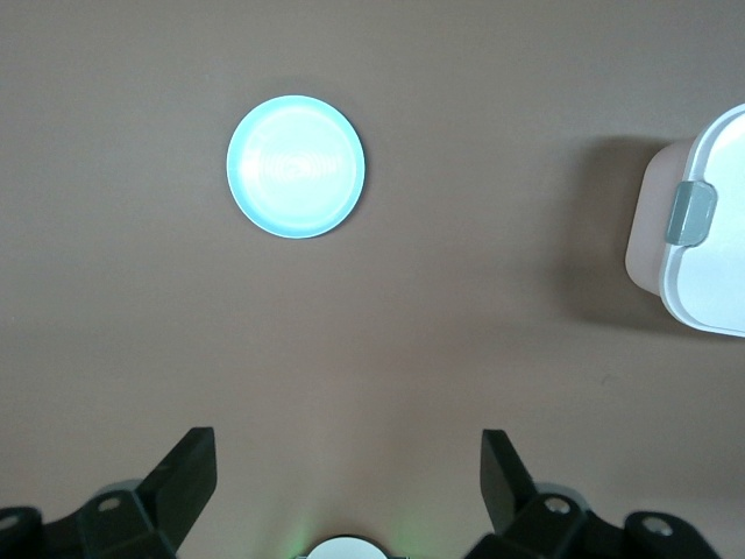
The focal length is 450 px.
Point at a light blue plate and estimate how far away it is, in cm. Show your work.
Pixel: (296, 157)
Endpoints: (295, 96), (295, 238)
Size in the image = 238 - 96 = 142 px
Physical size ≈ 18.5 cm
Depth = focal length · physical size / size in the image = 450 · 18.5 / 142 = 58.6 cm
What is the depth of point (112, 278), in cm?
65.2
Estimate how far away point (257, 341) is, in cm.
66.1
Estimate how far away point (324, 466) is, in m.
0.693
